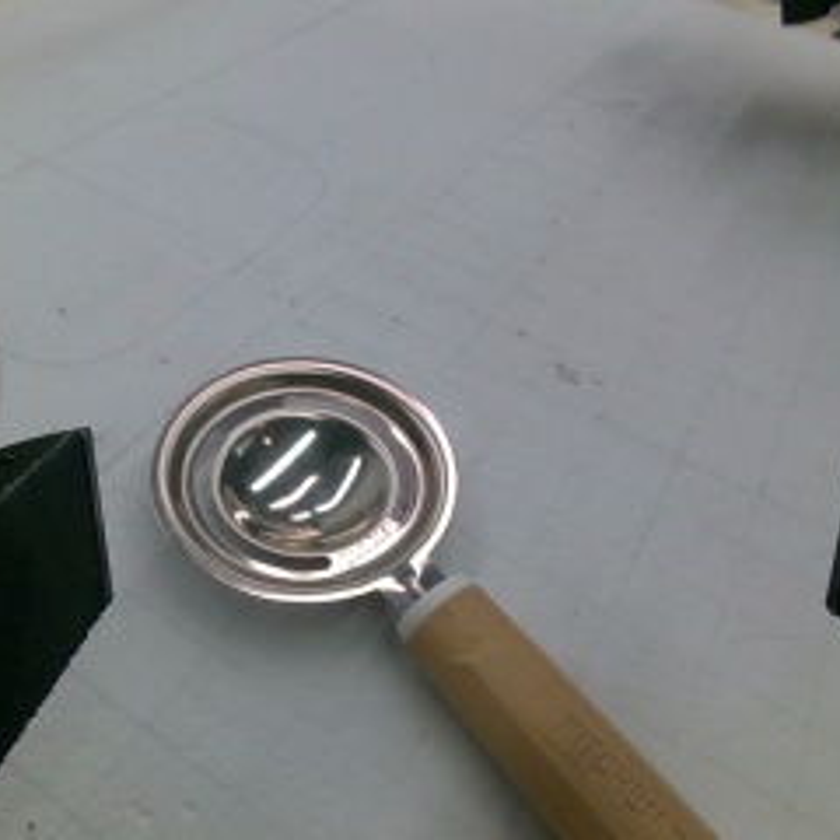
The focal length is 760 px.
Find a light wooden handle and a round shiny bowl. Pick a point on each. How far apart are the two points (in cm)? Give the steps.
Light wooden handle: pixel (561, 726), depth ≈ 14.5 cm
Round shiny bowl: pixel (306, 477), depth ≈ 19.4 cm
Difference in the image plane ≈ 7.0 cm
Depth difference = 19.4 − 14.5 = 4.9 cm
Distance = √(difference in the image plane² + depth difference²) = √(7.0² + 4.9²) = 8.5 cm
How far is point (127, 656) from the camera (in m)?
0.164
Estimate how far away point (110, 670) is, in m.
0.161
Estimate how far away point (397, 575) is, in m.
0.174
